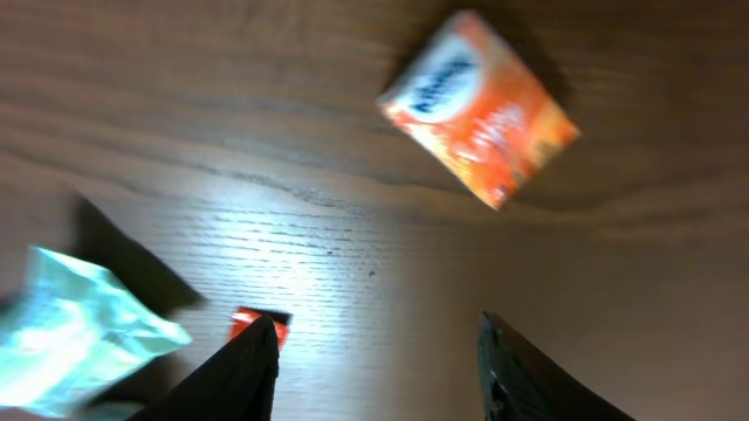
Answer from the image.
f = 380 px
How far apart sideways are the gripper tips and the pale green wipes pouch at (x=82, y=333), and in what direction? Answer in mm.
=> left: 148
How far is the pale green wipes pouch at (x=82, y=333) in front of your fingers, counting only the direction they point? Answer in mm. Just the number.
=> 75
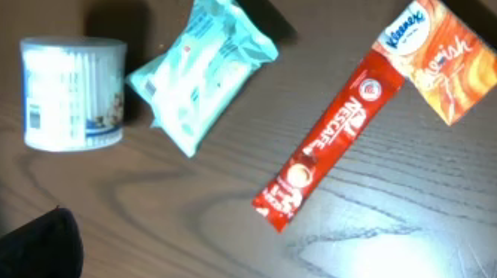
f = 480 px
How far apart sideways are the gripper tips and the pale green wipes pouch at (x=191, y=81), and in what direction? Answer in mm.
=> left: 98
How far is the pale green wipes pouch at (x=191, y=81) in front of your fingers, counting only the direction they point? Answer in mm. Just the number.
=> 259
